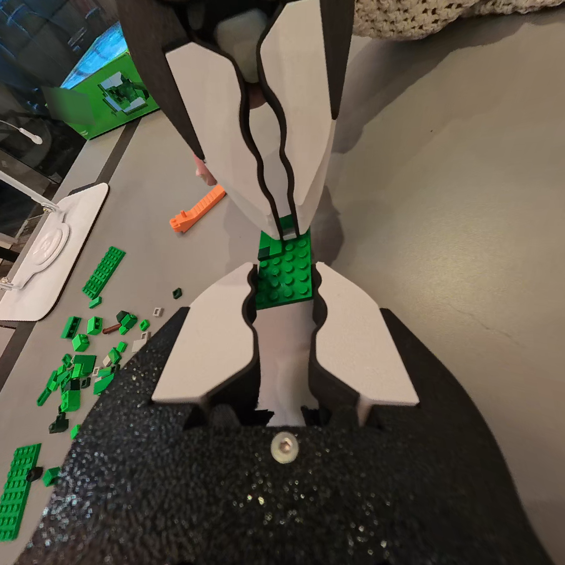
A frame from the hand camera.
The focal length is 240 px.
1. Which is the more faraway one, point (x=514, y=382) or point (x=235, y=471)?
point (x=514, y=382)
